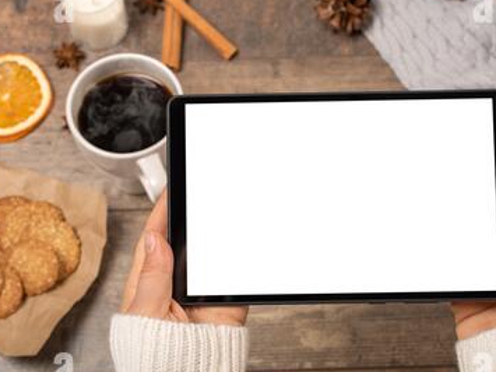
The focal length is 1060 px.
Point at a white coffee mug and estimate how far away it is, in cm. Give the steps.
Pixel: (123, 162)
Opposite edges: (111, 56), (136, 193)
Size in pixels = sqrt((136 - 111)^2 + (193 - 56)^2) = 139 px
Actual size: about 10.0 cm
Depth = focal length * actual size / size in pixels = 1060 * 10.0 / 139 = 76.3 cm
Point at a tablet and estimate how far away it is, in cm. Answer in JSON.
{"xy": [341, 197], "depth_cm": 69.3}
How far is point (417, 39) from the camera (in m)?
0.820
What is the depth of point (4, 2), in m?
0.841
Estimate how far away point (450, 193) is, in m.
0.694
